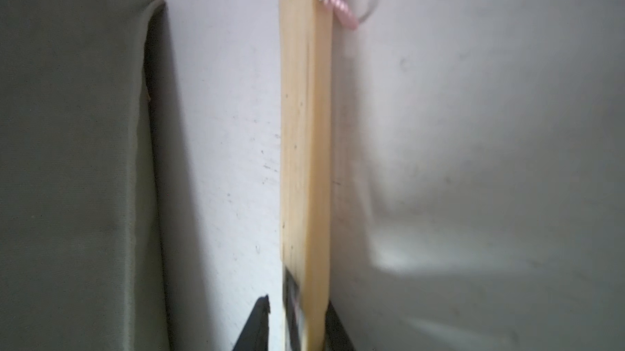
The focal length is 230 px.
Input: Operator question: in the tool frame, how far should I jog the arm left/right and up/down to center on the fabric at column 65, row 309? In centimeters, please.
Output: left 12.2 cm / down 2.6 cm
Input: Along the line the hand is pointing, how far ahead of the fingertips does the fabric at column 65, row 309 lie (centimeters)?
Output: around 1.8 cm
